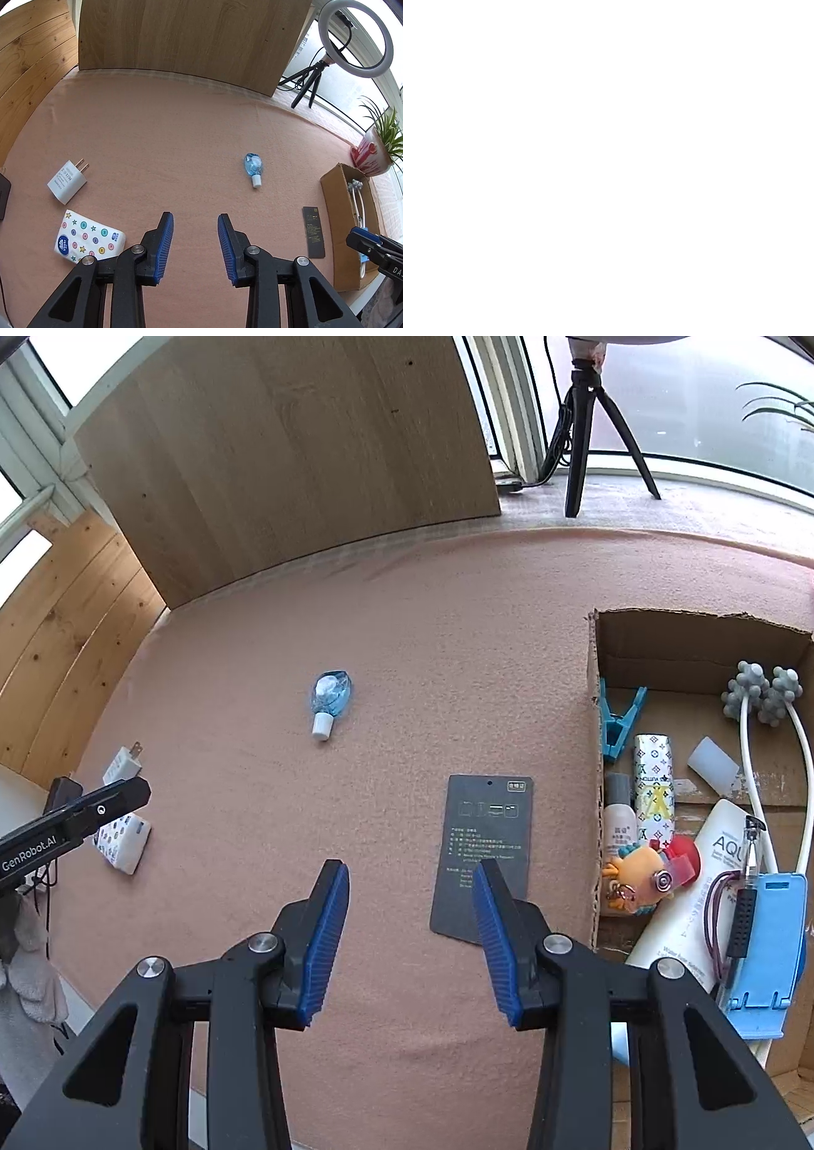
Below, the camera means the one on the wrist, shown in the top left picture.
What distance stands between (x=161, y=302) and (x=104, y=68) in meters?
0.492

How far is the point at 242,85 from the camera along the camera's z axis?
1.352ft

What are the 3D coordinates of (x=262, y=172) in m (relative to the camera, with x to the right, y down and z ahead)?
(0.102, 0.014, 0.268)

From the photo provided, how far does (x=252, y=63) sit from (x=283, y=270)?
0.441m

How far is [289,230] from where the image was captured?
22.2cm

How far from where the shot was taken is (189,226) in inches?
7.59

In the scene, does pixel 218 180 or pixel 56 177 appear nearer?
pixel 56 177

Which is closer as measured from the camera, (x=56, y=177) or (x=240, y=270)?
(x=240, y=270)

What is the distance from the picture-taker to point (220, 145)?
275mm

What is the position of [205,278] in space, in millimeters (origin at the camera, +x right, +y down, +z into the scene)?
(6, 131, 162)

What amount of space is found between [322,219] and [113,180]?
1.191 ft

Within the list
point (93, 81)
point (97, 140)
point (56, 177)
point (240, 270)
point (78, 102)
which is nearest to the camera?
point (240, 270)

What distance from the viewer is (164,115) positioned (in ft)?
0.921

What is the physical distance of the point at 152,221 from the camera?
0.184 m

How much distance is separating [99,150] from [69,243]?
0.139 metres

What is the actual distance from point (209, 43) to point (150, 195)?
0.356 metres

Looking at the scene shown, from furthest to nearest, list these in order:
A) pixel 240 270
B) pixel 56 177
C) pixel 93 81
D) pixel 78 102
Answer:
pixel 93 81 > pixel 78 102 > pixel 56 177 > pixel 240 270

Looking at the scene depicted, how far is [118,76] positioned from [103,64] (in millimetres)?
75

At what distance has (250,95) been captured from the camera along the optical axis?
403mm

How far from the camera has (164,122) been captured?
0.272 meters

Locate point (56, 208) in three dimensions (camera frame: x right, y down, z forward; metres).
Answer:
(-0.188, 0.054, 0.152)

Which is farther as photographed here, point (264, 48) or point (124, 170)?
point (264, 48)

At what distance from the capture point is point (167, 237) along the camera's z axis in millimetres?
91
